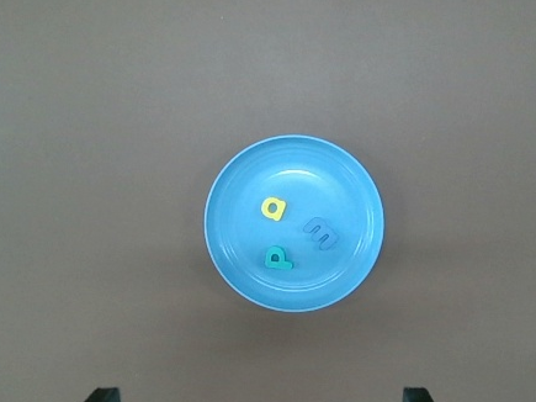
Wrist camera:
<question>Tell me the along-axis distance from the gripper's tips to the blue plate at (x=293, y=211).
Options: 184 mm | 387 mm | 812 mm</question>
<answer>387 mm</answer>
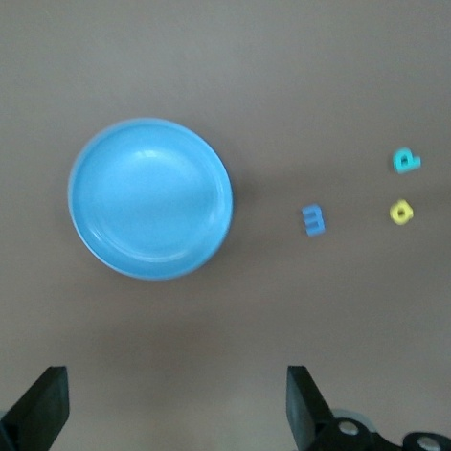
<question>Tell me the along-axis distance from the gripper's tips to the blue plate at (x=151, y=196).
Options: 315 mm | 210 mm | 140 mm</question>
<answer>315 mm</answer>
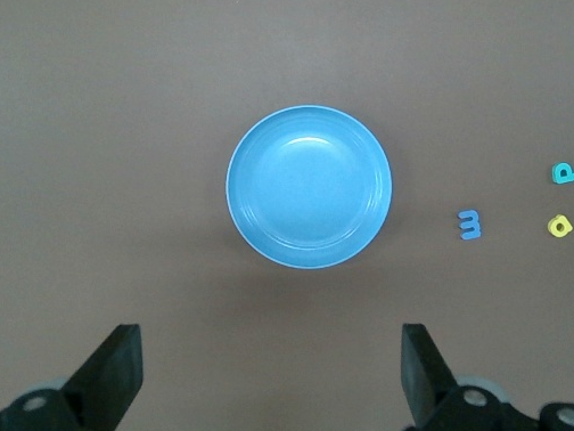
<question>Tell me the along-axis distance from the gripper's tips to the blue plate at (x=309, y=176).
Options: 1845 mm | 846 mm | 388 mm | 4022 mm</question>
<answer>388 mm</answer>
